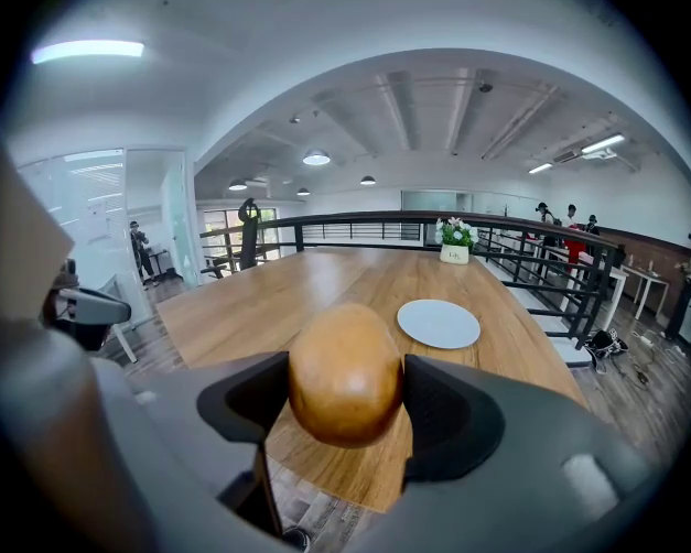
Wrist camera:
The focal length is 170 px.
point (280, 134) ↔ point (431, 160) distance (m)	4.88
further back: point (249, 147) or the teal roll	Teal roll not visible
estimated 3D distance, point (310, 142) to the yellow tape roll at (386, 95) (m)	No yellow tape roll visible
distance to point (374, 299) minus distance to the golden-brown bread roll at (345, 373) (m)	0.34
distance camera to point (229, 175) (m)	4.64
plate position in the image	(438, 323)
